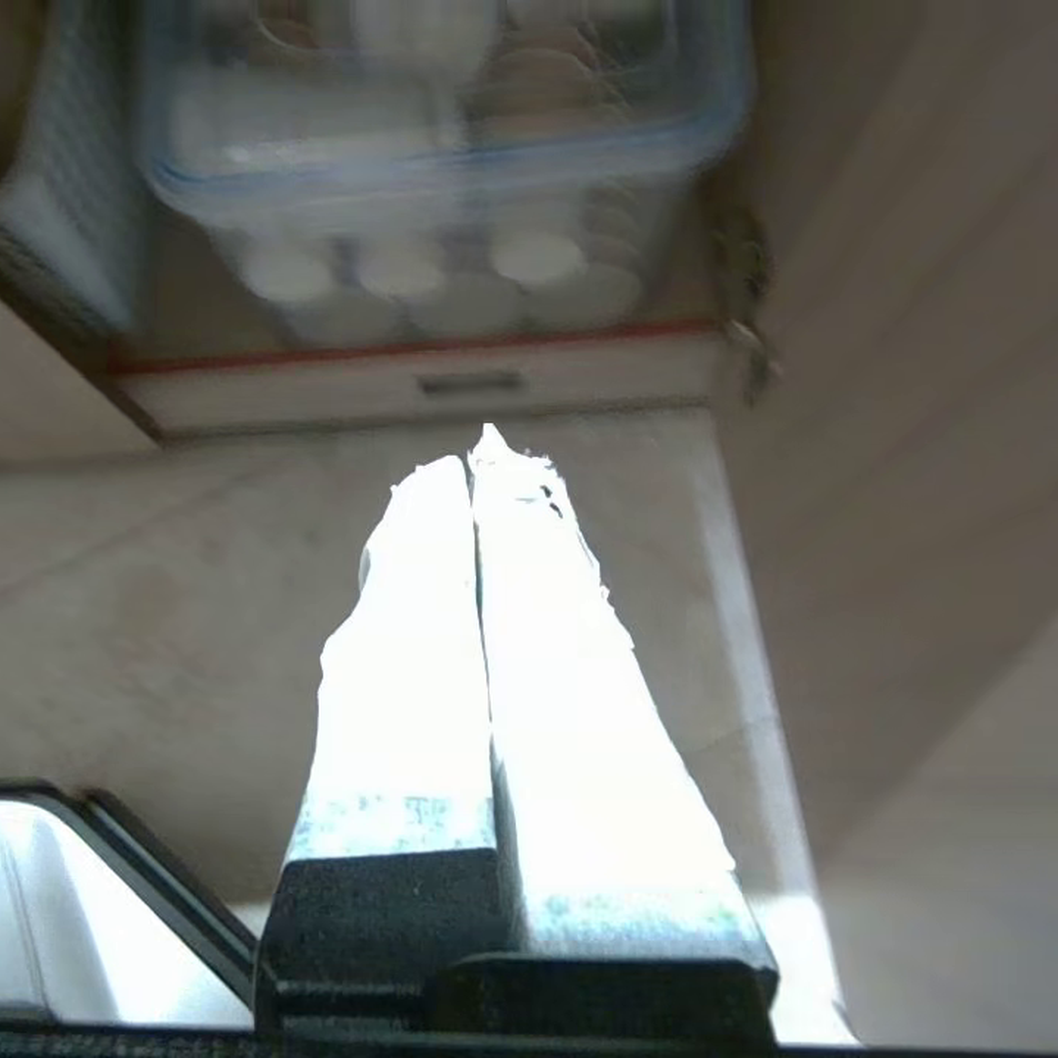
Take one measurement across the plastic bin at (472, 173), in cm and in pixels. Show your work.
True size ≈ 27.6 cm
Endpoints: (144, 173), (695, 173)
Size in the image = 695 − 144 = 551 px
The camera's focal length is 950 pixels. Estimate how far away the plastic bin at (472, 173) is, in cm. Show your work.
Depth = focal length × true size / size in the image = 950 × 27.6 / 551 = 47.6 cm
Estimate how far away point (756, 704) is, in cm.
67.4
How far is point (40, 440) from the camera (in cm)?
69.3
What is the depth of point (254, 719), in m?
0.715
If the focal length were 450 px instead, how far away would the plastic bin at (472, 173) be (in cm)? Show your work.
Depth = focal length × true size / size in the image = 450 × 27.6 / 551 = 22.5 cm
